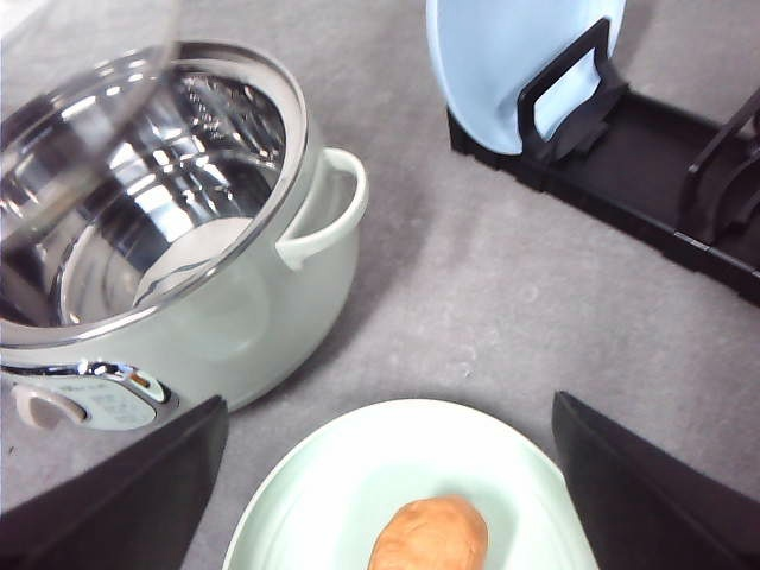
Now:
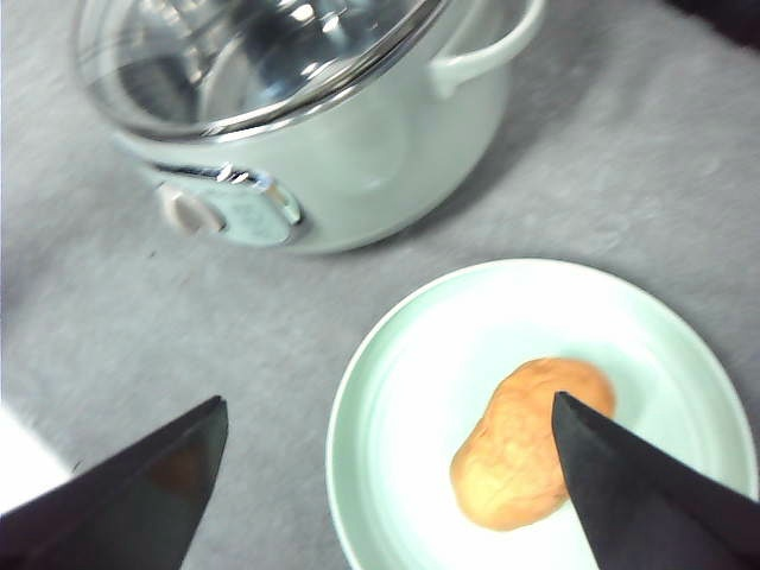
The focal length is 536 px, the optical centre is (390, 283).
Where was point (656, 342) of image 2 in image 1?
[515, 462]
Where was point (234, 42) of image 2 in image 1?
[90, 229]
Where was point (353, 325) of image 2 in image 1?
[235, 494]
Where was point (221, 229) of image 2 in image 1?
[83, 420]
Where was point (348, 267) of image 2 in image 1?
hidden
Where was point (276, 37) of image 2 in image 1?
[134, 217]
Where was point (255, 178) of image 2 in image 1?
[113, 369]
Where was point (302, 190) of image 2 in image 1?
[164, 372]
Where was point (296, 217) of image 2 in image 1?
[160, 398]
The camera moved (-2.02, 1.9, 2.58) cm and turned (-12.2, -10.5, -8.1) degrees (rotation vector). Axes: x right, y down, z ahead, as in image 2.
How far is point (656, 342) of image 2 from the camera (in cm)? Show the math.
Same point in image 1: (515, 462)
Lens distortion: small
With the camera's turn undone = (515, 462) rotated by (12.2, 10.5, 8.1) degrees = (596, 371)
Shift in x = 596 - 656 = -60 px
Pixels from centre = 596 - 390 = 206 px
Depth = (focal length × move right - pixels from centre × move ahead) / shift = (536 × (-2.02) - 206 × 2.58) / (-60) = (-1082.72 - 531.48) / (-60) = -1614.2 / (-60) = 26.9 cm
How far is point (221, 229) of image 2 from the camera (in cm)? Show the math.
Same point in image 1: (83, 420)
Lens distortion: small
With the camera's turn undone = (83, 420) rotated by (12.2, 10.5, 8.1) degrees = (201, 264)
Shift in y = 264 - 229 = 35 px
Pixels from centre = 264 - 283 = -19 px
Depth = (focal length × move down - pixels from centre × move ahead) / shift = (536 × 1.9 - (-19) × 2.58) / 35 = (1018.4 - (-49.02)) / 35 = 1067.42 / 35 = 30.5 cm
